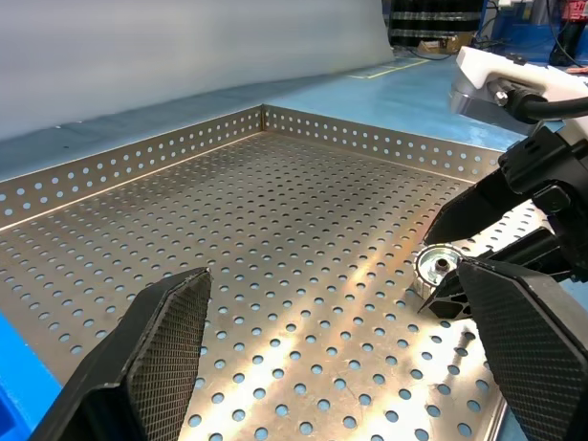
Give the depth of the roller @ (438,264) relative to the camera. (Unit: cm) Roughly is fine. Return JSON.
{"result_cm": 24}
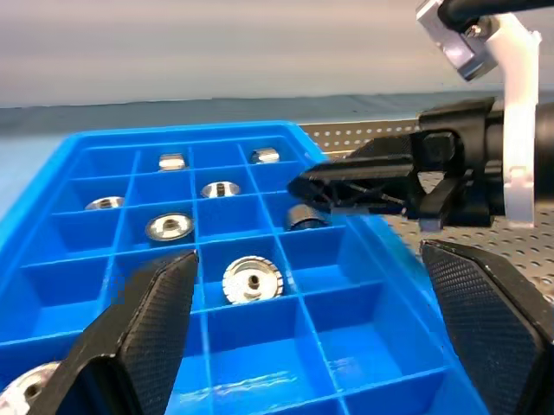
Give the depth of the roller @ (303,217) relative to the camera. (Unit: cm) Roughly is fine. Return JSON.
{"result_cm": 25}
